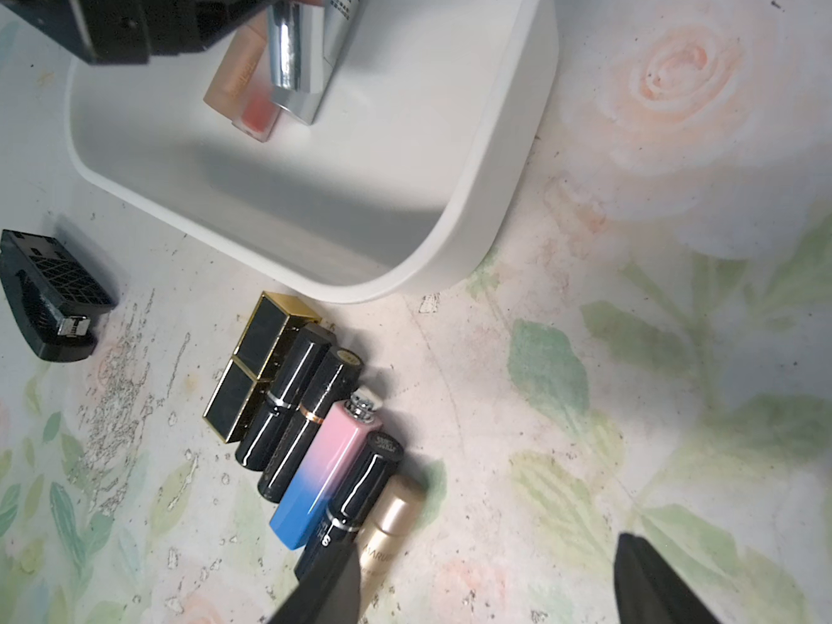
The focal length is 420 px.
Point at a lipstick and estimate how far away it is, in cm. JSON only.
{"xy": [322, 457], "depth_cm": 20.1}
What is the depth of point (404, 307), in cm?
21.4
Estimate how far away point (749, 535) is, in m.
0.155
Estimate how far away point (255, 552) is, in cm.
23.5
